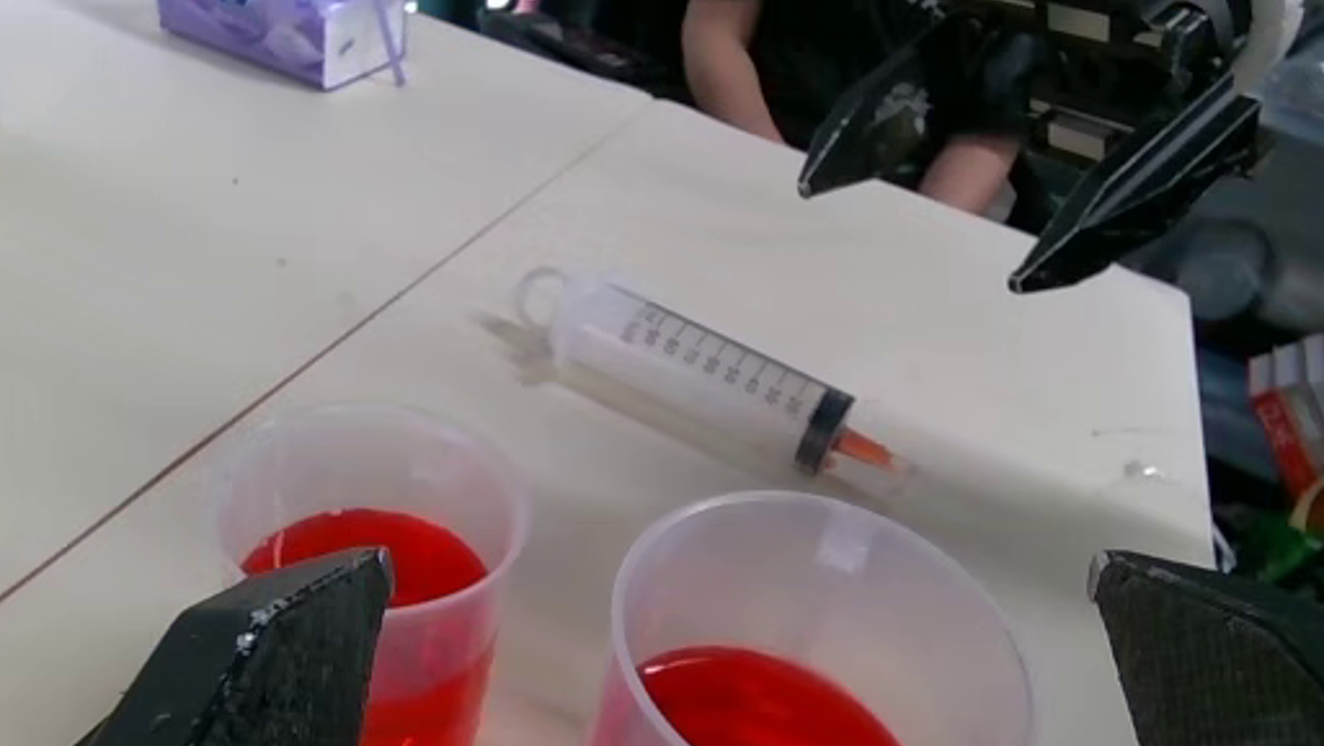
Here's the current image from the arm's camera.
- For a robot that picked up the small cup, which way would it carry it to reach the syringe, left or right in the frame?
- Right.
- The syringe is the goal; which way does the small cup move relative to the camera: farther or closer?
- Farther.
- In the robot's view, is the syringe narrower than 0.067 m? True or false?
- True.
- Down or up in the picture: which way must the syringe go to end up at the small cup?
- Down.
